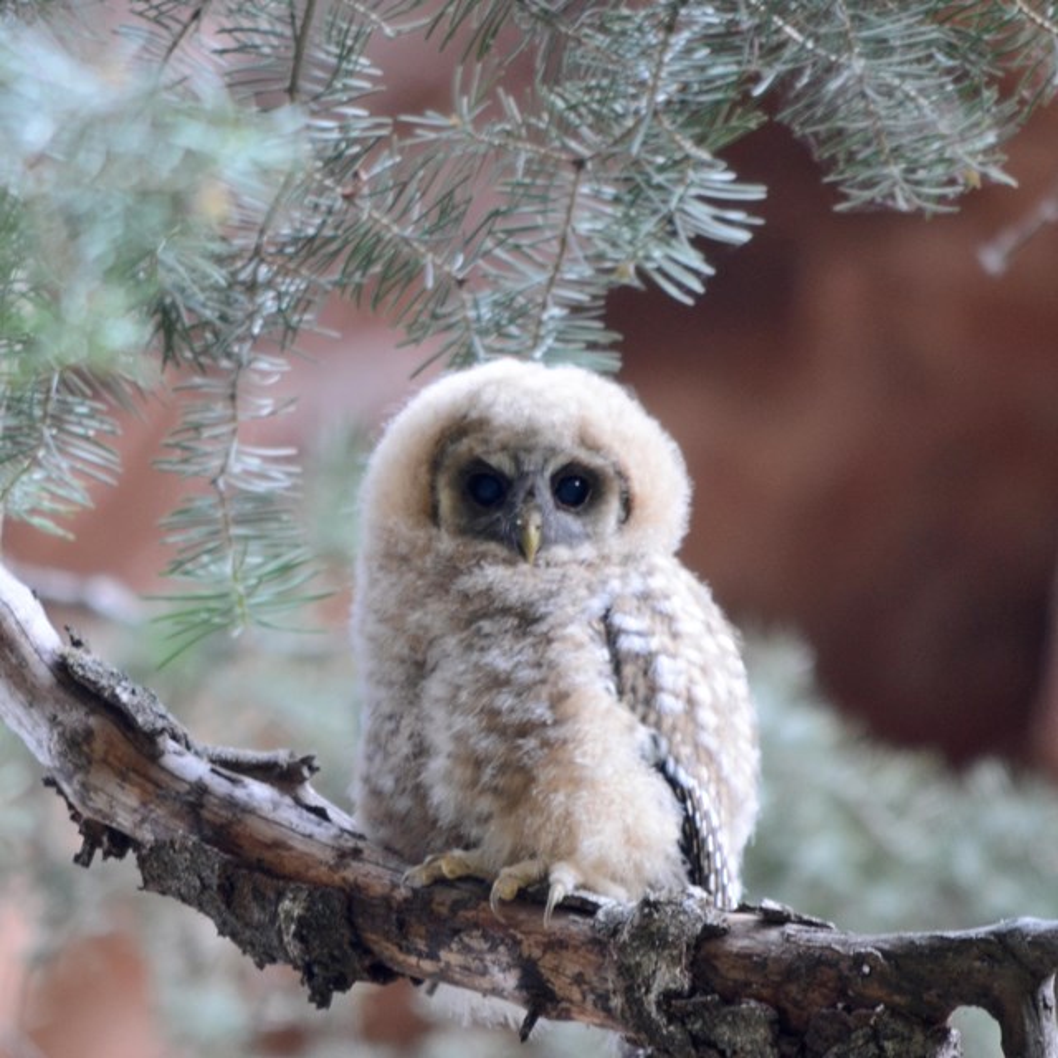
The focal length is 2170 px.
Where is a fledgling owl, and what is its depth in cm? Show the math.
Position in the image: (543, 648)
Edge pixels: (478, 371), (612, 896)
Span in the image = √((612 - 478)² + (896 - 371)²) = 542 px
Physical span ≈ 25.0 cm
Depth = focal length · physical span / span in the image = 2170 · 25.0 / 542 = 100.1 cm
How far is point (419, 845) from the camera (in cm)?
97.8
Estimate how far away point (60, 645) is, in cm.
89.8
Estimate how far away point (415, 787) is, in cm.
98.2
